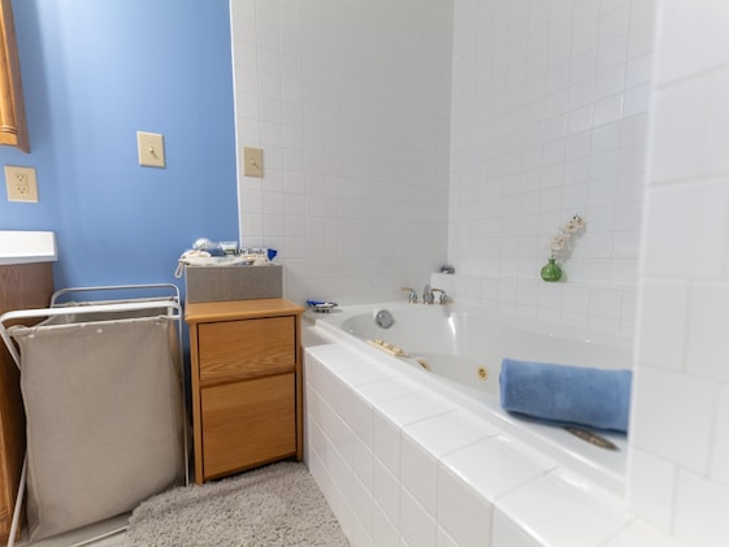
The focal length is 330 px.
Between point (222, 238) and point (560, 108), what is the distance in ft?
5.23

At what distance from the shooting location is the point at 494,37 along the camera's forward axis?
1698 millimetres

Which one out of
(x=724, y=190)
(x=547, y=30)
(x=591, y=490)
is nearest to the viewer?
(x=724, y=190)

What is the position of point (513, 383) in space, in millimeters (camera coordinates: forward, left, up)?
(615, -287, -211)

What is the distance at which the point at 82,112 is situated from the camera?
122 centimetres

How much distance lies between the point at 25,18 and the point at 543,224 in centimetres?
209

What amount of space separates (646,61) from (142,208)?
1962 millimetres

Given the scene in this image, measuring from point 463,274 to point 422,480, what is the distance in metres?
1.45

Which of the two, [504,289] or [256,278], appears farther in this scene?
[504,289]

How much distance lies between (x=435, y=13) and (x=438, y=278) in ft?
5.03

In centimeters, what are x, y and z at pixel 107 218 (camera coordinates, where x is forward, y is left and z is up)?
(128, 97, 21)

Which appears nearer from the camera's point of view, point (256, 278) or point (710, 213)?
point (710, 213)

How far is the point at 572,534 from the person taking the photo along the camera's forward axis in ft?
1.27

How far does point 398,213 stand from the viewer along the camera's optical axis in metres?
1.88

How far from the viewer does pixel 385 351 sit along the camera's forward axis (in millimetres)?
1022

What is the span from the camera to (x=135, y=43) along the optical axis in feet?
4.20

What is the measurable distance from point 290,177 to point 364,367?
3.36 ft

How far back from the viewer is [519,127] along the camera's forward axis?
5.21 feet

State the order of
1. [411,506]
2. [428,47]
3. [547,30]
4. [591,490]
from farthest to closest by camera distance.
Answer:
1. [428,47]
2. [547,30]
3. [411,506]
4. [591,490]

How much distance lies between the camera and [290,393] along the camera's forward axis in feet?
3.82

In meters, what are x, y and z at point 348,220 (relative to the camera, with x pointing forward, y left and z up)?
(1.75, 0.08, 0.28)

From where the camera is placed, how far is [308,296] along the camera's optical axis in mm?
1678
